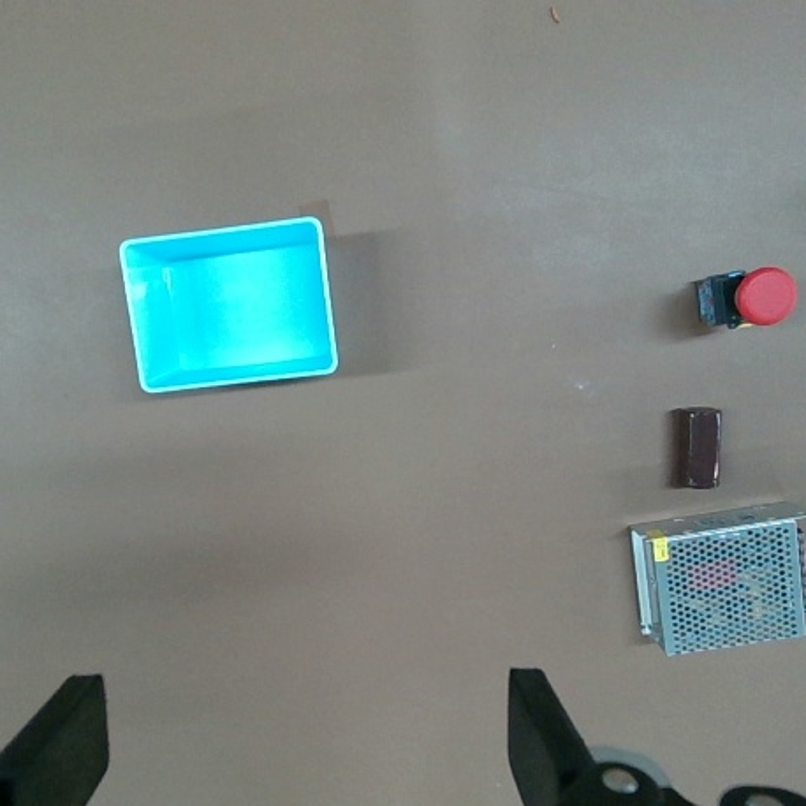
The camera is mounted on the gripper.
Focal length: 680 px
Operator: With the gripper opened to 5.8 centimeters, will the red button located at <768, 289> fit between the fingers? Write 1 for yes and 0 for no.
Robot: 1
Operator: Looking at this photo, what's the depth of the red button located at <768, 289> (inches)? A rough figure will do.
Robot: 18
